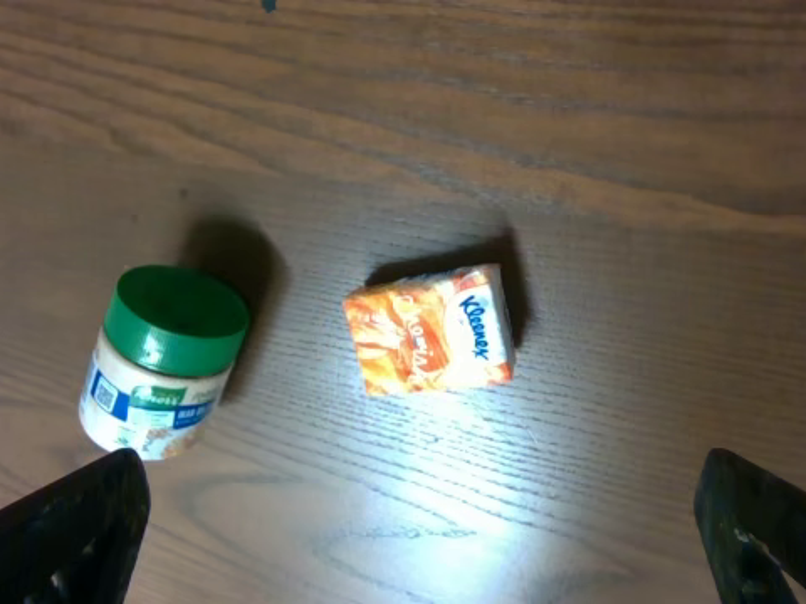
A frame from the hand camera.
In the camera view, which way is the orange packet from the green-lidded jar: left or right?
right

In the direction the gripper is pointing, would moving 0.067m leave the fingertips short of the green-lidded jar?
yes

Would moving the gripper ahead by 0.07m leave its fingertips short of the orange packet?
yes

